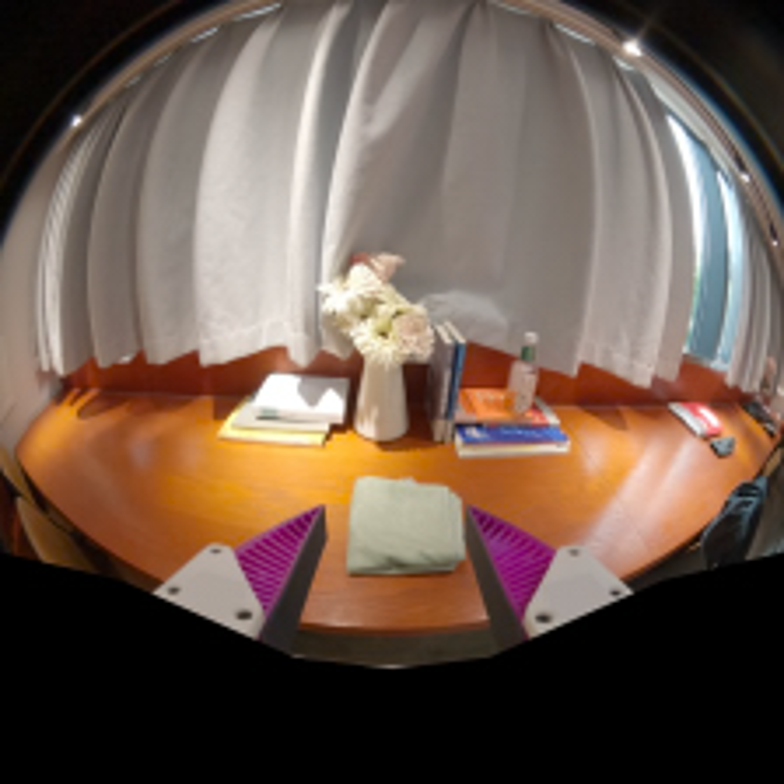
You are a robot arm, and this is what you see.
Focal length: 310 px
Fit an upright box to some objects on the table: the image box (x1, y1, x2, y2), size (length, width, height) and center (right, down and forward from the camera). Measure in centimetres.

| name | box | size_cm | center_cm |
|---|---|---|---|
| folded green cloth | [346, 476, 466, 574] | [19.1, 17.4, 3.3] | [2.6, 21.6, 47.5] |

